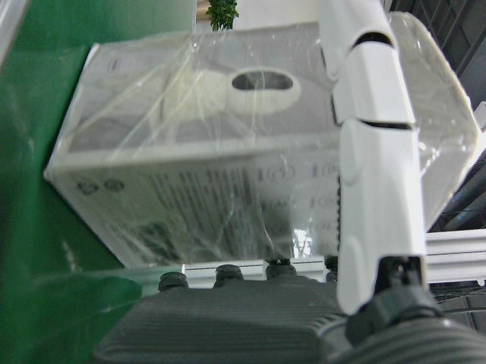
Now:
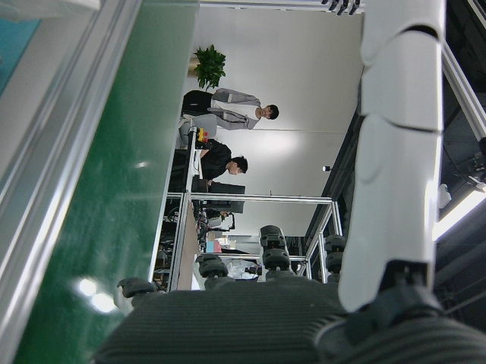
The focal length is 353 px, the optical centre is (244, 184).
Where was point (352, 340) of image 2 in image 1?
on the gripper
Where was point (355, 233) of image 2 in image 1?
moved
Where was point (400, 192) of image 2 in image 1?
moved
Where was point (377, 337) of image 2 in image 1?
on the gripper
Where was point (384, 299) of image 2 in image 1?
on the gripper
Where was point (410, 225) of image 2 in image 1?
moved
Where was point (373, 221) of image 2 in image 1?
moved
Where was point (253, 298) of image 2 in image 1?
on the gripper
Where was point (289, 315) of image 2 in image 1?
on the gripper
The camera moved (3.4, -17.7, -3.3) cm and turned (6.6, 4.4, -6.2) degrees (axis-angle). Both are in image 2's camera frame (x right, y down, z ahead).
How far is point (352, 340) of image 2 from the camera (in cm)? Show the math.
Same point in image 1: it moves with the camera, so can't triangulate
Depth by eye ~ 10.8 cm
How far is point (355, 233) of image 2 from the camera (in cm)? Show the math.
Same point in image 1: it moved, so can't triangulate
Depth by eye ~ 12.2 cm
